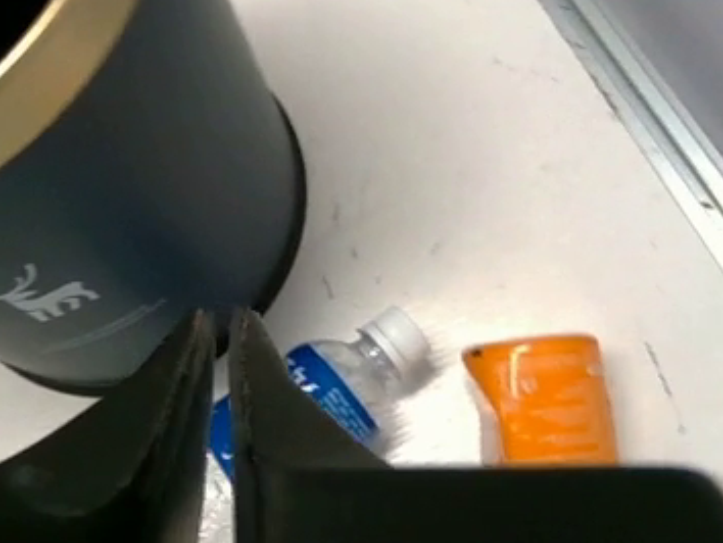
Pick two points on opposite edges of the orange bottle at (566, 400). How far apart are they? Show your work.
Real size ≈ 5.2 cm
Edges: (490, 411), (608, 395)
Size in pixels = √((608 - 490)² + (411 - 395)²) = 119 px
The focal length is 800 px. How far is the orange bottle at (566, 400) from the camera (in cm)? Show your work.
Depth = focal length · real size / size in pixels = 800 · 5.2 / 119 = 35.0 cm
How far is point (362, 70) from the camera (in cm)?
49.5
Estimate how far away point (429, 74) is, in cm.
48.3
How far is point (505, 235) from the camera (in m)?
0.437
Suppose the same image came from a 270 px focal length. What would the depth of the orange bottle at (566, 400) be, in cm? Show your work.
Depth = focal length · real size / size in pixels = 270 · 5.2 / 119 = 11.8 cm
